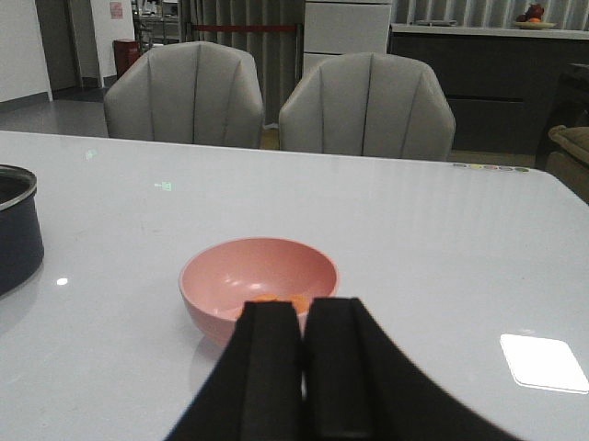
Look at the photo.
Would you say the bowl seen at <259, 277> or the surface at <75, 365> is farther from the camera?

The bowl seen at <259, 277>.

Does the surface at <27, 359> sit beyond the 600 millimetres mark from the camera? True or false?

False.

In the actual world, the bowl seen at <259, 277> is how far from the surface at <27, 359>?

Around 20.5 centimetres.

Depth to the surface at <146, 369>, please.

Around 35.9 centimetres.

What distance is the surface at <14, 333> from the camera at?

Around 39.4 centimetres.

